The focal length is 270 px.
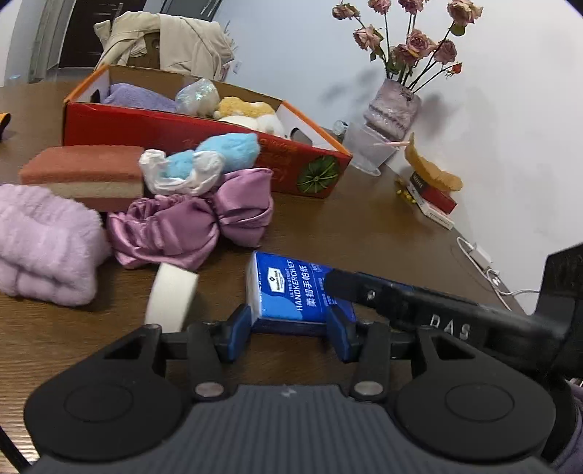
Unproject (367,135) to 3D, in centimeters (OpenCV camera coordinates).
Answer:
(16.8, -23.6, 54.7)

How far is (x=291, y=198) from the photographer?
329 mm

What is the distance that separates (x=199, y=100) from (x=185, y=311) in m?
0.342

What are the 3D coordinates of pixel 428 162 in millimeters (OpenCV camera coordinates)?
(384, -228, 671)

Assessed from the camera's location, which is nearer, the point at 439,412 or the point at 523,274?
the point at 439,412

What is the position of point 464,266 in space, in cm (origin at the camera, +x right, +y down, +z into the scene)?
(33.5, 4.5, 45.1)

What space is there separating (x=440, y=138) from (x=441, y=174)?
11.8cm

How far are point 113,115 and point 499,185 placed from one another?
774 mm

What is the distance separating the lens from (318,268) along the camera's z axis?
0.198m

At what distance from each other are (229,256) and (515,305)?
0.634 m

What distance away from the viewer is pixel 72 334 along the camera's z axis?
0.107m

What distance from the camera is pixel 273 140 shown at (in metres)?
0.267

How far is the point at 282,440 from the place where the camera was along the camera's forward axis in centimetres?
4.3

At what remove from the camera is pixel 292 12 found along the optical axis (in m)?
1.110

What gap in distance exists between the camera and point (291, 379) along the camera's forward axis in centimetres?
15.4

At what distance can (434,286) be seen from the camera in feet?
1.084

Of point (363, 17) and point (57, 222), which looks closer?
point (57, 222)

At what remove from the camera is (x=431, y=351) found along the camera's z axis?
2.91 inches

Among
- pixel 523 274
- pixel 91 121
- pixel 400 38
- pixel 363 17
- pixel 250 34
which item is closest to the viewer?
pixel 91 121

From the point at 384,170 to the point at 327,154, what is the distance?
45.6 centimetres

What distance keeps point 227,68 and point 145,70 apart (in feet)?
5.593

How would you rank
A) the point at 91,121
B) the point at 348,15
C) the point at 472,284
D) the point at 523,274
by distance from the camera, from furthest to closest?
1. the point at 348,15
2. the point at 523,274
3. the point at 472,284
4. the point at 91,121

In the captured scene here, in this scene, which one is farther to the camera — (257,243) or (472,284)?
(472,284)
